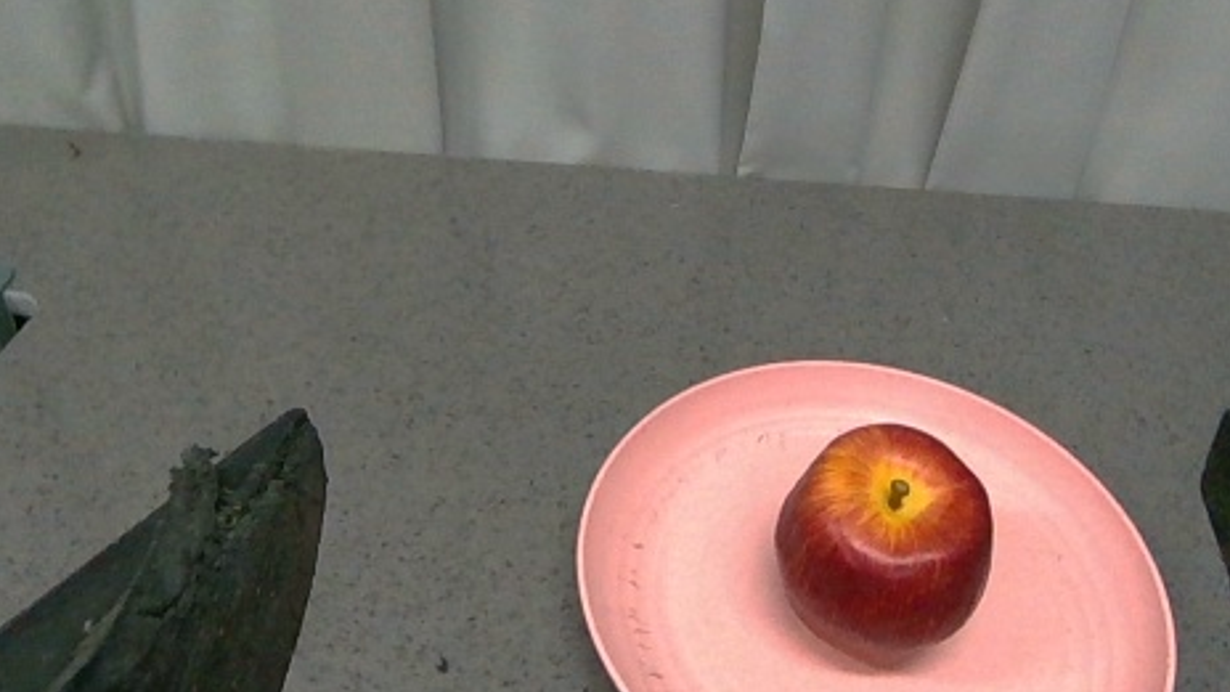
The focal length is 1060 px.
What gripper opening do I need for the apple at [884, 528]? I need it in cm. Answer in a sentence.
The apple at [884, 528] is roughly 7.4 centimeters across.

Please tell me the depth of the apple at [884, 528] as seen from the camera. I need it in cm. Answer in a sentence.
The apple at [884, 528] appears at a camera distance of 37.0 centimeters.

